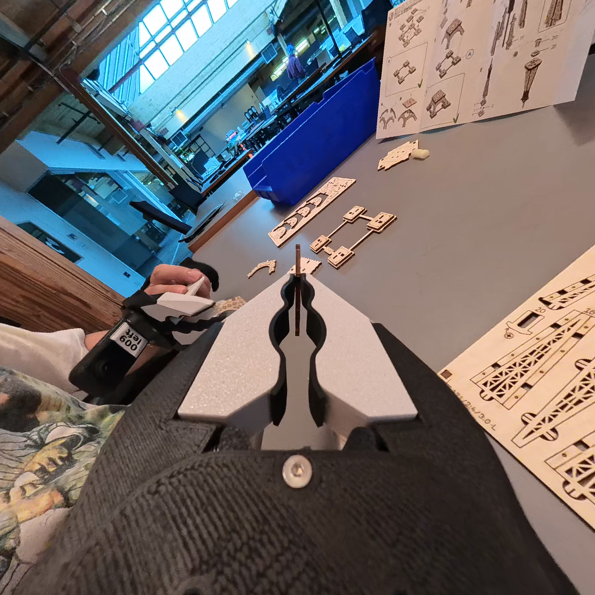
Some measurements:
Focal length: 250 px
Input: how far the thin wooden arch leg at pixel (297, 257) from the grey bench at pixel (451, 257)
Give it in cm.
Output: 12.3 cm.
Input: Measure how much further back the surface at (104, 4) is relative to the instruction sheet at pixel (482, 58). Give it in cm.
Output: 321.7 cm.
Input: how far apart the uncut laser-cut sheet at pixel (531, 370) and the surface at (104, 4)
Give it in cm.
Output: 603.7 cm.
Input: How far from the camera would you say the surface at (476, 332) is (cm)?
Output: 14.6 cm.
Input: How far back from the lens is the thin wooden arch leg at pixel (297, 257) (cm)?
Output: 15.7 cm.
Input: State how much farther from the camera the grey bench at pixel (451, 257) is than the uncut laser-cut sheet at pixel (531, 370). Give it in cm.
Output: 7.4 cm.
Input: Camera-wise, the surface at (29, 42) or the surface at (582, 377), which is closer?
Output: The surface at (582, 377).
